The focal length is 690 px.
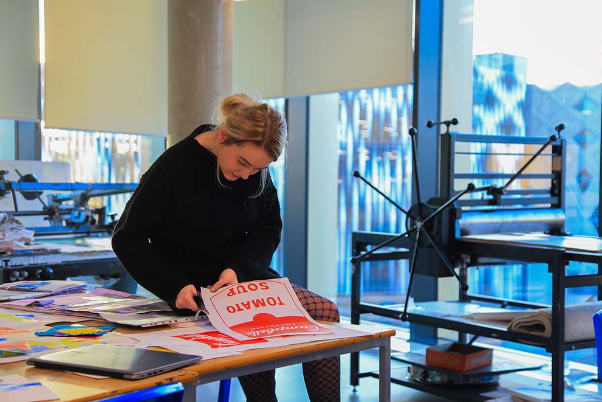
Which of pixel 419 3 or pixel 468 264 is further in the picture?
pixel 419 3

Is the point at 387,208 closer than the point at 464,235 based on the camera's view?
No

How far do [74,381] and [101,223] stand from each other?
2.84 meters

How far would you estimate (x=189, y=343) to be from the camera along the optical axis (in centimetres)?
157

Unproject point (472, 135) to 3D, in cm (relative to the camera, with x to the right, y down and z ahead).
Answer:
(80, -30, 321)

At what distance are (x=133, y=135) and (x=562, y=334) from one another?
4.32 m

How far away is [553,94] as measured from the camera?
407cm

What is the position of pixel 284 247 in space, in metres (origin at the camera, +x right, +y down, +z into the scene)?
(-0.13, 0.38, 5.61)

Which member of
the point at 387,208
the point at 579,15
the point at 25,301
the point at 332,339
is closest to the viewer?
the point at 332,339

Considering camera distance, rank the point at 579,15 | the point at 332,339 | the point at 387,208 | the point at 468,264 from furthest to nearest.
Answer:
the point at 387,208
the point at 579,15
the point at 468,264
the point at 332,339

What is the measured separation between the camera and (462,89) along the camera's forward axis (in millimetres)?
4446

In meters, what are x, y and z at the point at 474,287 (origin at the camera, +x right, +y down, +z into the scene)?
(1.12, 0.56, 4.46)

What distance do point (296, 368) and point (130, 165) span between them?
9.39ft

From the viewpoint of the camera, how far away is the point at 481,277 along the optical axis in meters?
4.42

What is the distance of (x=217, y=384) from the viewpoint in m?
3.60

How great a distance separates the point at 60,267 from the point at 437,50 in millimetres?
2651

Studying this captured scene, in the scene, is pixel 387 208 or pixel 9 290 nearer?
pixel 9 290

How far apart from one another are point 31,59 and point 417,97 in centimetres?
311

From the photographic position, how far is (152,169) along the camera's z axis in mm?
2088

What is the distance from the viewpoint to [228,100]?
214cm

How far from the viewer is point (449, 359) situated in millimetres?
3297

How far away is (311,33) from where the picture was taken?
5.07m

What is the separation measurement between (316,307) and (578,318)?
1.20 meters
